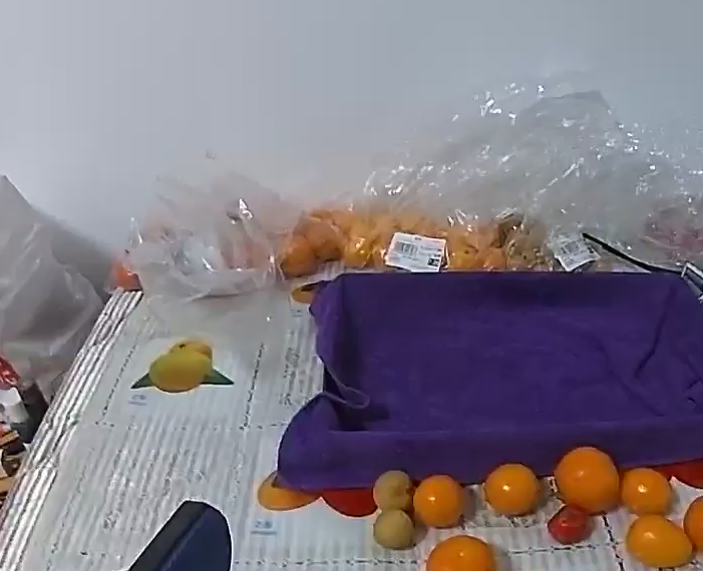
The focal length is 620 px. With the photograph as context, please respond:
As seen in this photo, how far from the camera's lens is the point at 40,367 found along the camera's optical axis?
0.63 metres

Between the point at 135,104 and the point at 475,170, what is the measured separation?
0.40 m

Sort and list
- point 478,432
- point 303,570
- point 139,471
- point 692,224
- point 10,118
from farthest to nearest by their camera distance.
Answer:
point 10,118, point 692,224, point 139,471, point 478,432, point 303,570

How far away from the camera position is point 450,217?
2.090 feet

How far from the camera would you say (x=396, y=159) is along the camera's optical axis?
66.3 cm

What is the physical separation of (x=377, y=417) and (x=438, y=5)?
424 millimetres

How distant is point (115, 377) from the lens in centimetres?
50.5

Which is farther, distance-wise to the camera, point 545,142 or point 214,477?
point 545,142

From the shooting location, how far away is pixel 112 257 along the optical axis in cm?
75.8

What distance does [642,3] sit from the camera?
573 mm

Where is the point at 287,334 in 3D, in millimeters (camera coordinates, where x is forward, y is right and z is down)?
(547, -58, 42)

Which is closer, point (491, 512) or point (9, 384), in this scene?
point (491, 512)

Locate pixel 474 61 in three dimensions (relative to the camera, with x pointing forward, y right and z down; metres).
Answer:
(0.623, 0.123, -0.242)

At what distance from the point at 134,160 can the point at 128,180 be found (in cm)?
2.7

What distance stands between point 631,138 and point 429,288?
1.001ft

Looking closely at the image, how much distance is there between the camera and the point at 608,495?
340mm

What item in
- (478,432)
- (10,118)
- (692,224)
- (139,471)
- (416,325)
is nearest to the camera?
(478,432)

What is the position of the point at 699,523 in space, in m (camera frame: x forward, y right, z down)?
(0.311, 0.207, 0.146)

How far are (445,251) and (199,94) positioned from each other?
327mm

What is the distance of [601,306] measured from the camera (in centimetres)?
53.6

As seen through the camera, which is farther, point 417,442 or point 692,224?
point 692,224

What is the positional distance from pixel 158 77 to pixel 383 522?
1.751ft

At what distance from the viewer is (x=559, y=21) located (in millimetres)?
594
